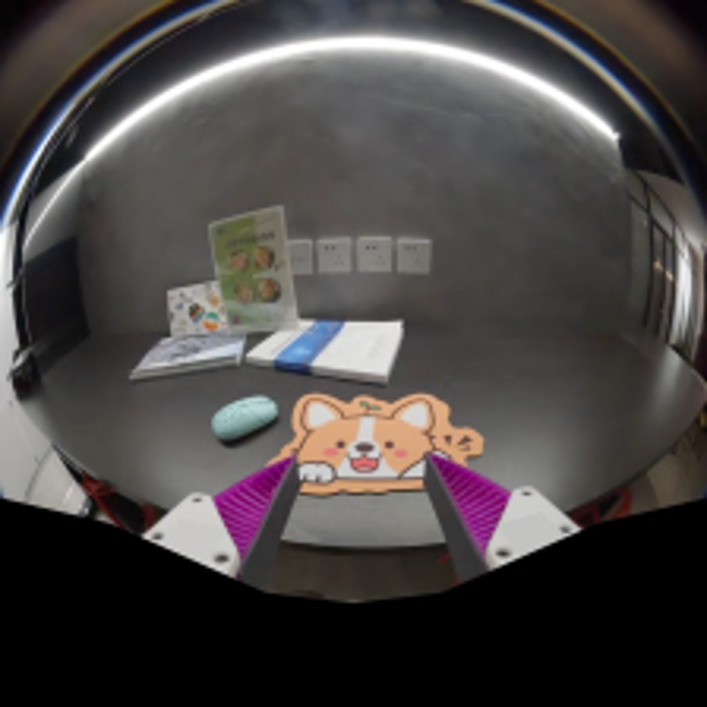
**Question:** the depth at the table @ (538, 396)? [centimeters] Round it. Don't guess: give "unknown" if it isn't shown.
**Answer:** 42

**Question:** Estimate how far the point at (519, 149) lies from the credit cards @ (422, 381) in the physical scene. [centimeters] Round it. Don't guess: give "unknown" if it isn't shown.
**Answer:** unknown

**Question:** Point to a pale green mouse. Don't guess: give "unknown" if it isn't shown.
**Answer:** (244, 418)

**Question:** How far is the point at (396, 411) from where the picture was taken? [centimeters] Round it.
**Answer:** 41

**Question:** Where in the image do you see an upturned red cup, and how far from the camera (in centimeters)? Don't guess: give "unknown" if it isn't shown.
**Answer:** unknown

**Question:** I want the one farther from the camera, the point at (162, 175) or the point at (374, 468).
**Answer:** point at (162, 175)

**Question:** In three-dimensional space, how far apart are the point at (361, 168) and the corgi-shaped mouse mat @ (377, 433)? [centimeters] Round it. Don't guess: give "unknown" if it isn't shown.
**Answer:** 62

